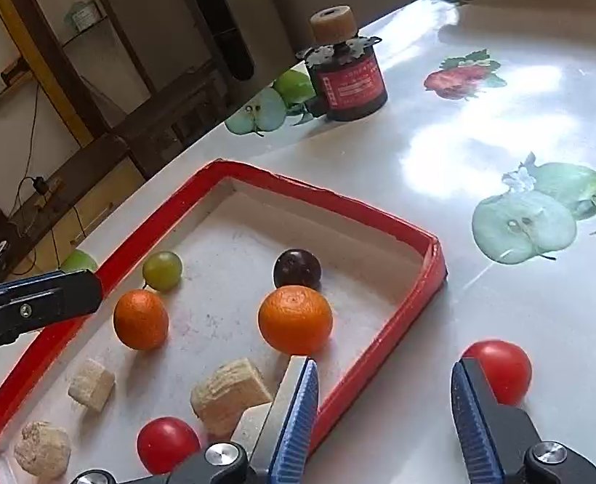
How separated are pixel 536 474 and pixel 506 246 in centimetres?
17.3

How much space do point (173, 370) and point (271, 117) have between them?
0.245 meters

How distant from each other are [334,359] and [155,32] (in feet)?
6.625

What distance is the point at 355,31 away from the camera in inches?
12.70

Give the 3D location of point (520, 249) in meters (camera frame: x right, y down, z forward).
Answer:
(0.117, 0.004, 0.216)

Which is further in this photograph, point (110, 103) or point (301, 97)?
point (110, 103)

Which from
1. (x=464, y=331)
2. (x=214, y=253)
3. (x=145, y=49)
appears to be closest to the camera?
(x=464, y=331)

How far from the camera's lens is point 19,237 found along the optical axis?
1.637 m

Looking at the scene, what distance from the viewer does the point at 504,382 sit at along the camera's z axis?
0.152 metres

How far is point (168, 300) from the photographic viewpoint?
11.59 inches

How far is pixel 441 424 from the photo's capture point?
0.173 meters

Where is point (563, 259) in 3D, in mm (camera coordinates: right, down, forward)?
(135, 8, 200)

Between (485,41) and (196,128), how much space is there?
4.874ft

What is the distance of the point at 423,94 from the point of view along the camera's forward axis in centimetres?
35.5

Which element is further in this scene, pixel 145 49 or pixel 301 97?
pixel 145 49

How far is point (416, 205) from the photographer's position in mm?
269

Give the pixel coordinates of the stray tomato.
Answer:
[496,369]

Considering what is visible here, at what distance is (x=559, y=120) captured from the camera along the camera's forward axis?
0.270 metres

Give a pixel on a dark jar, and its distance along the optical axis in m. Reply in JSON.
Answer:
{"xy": [346, 74], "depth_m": 0.338}
